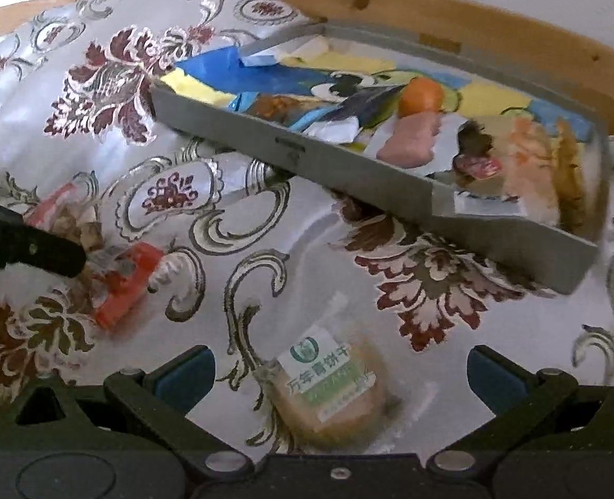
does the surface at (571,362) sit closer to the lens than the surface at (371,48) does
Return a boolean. true
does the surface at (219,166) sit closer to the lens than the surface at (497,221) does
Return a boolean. false
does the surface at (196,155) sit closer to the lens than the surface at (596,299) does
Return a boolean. false
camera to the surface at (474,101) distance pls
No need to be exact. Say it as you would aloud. three hundred forty-one millimetres
